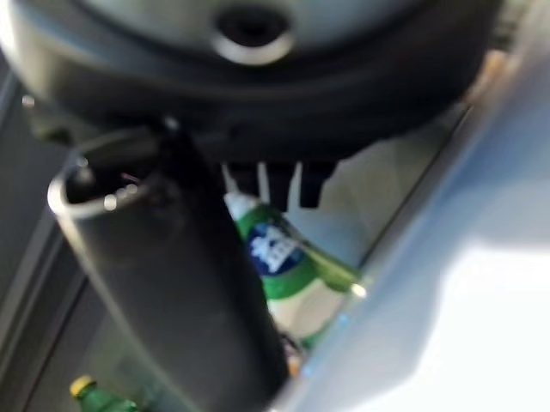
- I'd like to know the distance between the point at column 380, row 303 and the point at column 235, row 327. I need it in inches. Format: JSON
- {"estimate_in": 1.4}
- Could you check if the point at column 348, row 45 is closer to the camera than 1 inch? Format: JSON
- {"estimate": false}
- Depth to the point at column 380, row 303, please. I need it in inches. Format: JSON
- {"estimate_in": 2.5}
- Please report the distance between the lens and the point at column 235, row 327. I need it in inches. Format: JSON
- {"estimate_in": 2.5}
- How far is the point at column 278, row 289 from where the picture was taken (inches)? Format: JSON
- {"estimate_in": 4.5}
